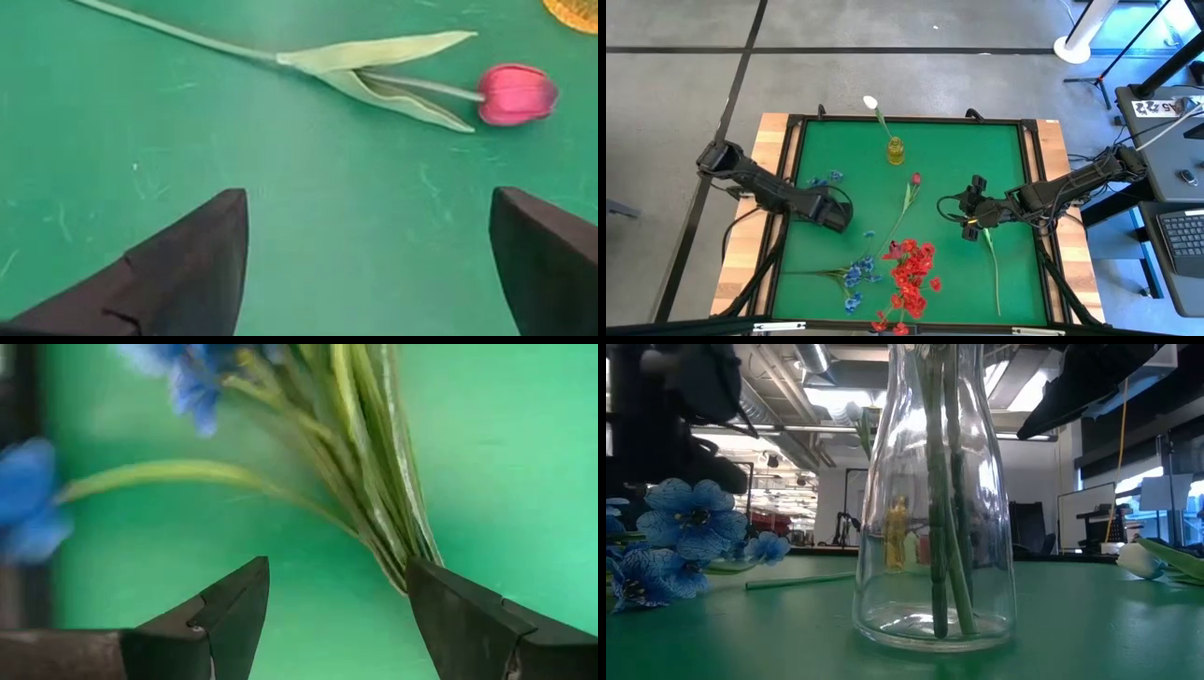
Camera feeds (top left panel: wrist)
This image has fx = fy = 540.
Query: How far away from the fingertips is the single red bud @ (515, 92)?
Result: 21 centimetres
